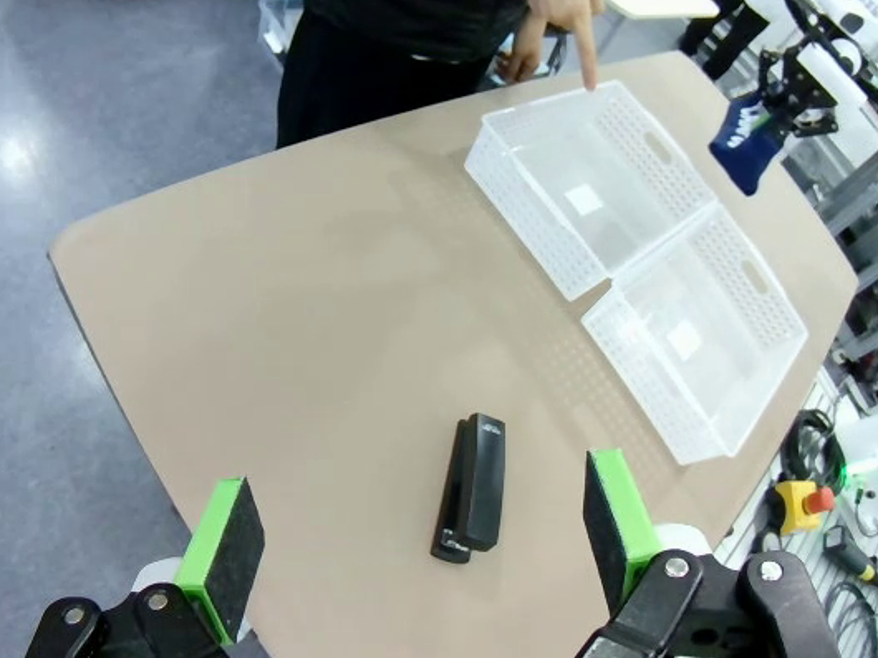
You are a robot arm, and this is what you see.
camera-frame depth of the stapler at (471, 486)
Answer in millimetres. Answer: roughly 434 millimetres
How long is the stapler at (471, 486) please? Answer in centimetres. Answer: roughly 12.0 centimetres
